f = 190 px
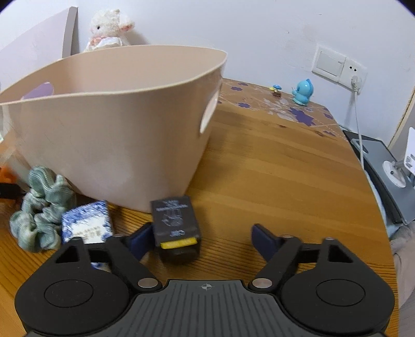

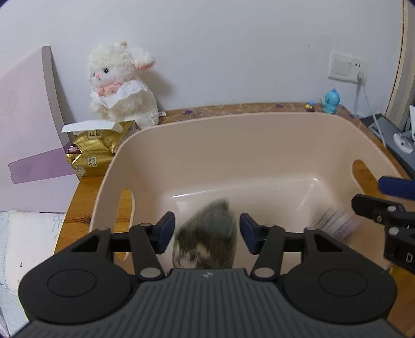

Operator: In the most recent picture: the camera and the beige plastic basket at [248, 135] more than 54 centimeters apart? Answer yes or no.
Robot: no
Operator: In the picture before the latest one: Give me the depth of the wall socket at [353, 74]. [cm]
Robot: Somewhere near 35.8 centimeters.
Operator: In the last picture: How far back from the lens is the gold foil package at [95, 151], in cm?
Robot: About 30.7 centimeters.
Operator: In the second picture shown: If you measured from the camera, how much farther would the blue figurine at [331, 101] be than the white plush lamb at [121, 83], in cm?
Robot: Looks like 9.7 centimeters.
